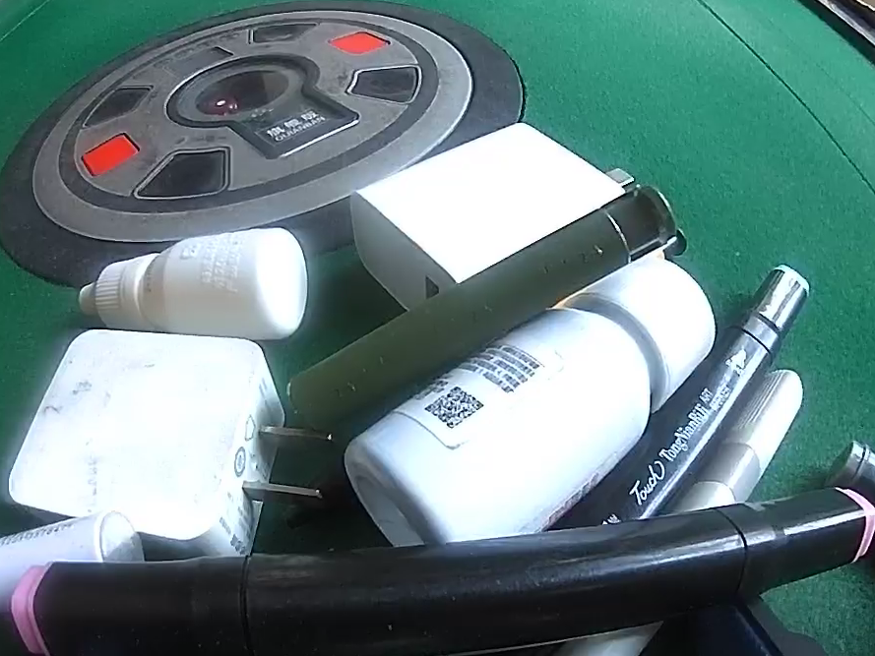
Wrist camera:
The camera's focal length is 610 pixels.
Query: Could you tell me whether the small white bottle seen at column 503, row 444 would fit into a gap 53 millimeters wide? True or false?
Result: true
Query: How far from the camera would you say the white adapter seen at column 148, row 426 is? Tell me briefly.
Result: 111 millimeters, roughly.
